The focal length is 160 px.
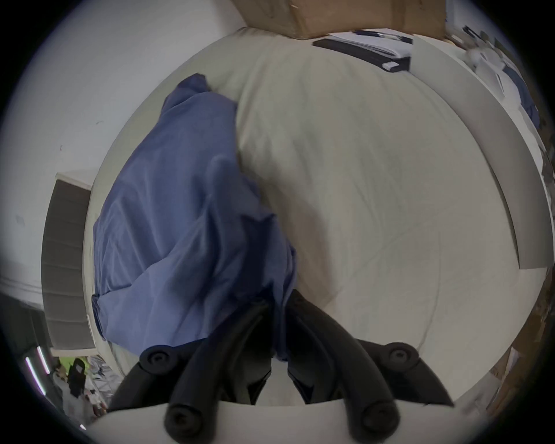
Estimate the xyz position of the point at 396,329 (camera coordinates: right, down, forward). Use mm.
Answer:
(84, 75, 79)

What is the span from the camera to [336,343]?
1.98 inches

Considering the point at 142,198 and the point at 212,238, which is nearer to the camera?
the point at 212,238

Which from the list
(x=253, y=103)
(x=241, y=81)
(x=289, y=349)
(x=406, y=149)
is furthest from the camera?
(x=241, y=81)

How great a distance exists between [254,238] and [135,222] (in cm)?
18.4

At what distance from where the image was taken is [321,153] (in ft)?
0.40

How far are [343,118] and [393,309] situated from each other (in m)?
0.16

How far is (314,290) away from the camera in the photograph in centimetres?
10.4

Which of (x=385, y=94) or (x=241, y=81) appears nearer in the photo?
(x=385, y=94)

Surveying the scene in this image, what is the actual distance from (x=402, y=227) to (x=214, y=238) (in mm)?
133

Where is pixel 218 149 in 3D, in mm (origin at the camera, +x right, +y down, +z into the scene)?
(-59, -73, 148)

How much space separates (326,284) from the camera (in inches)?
4.04

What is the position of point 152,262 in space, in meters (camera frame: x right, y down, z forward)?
(-0.151, 0.049, 0.158)

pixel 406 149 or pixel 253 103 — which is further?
pixel 253 103

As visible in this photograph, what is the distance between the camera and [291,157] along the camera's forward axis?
0.13 meters

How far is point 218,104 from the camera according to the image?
15.9 centimetres

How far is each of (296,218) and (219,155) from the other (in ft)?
0.32

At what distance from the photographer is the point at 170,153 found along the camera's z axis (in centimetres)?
16.6

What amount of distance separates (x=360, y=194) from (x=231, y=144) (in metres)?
0.13

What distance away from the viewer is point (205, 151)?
0.494 ft

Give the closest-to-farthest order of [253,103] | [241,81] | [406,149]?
[406,149], [253,103], [241,81]

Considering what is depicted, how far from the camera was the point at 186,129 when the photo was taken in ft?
0.53

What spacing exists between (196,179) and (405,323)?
21.5 cm
